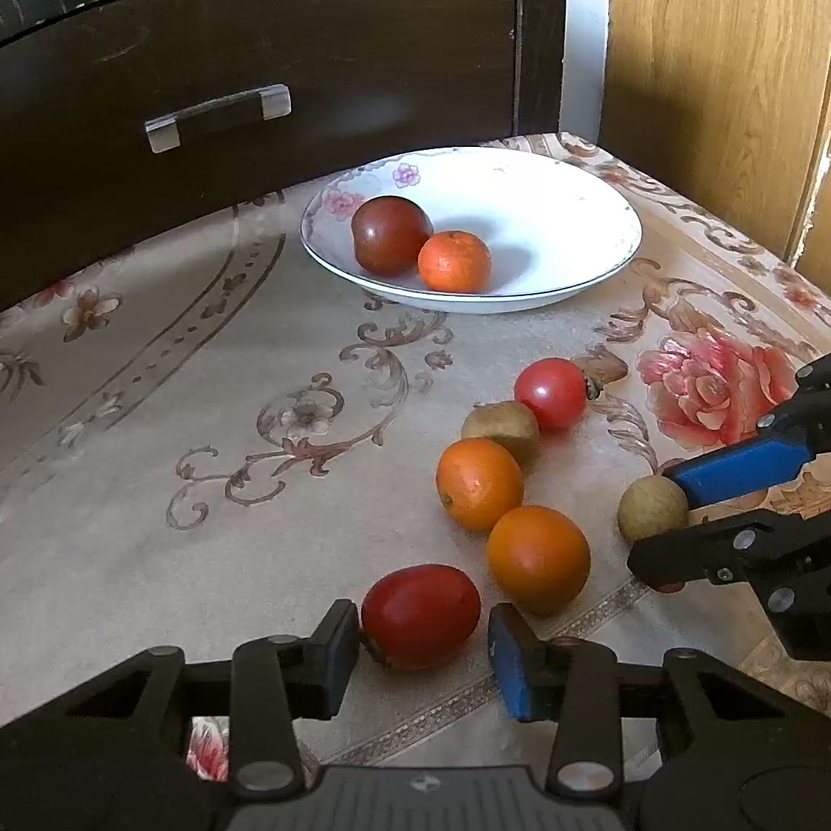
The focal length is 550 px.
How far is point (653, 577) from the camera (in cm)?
16.5
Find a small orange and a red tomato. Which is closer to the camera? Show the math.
Small orange: at (454, 260), depth: about 23.8 cm
Red tomato: at (422, 615), depth: about 14.3 cm
Depths: 14.3 < 23.8
Closer: red tomato
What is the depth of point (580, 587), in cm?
16.2
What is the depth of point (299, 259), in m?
0.299
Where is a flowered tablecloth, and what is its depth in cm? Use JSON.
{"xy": [128, 419], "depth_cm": 22.6}
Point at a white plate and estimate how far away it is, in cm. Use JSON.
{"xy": [574, 200], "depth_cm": 29.3}
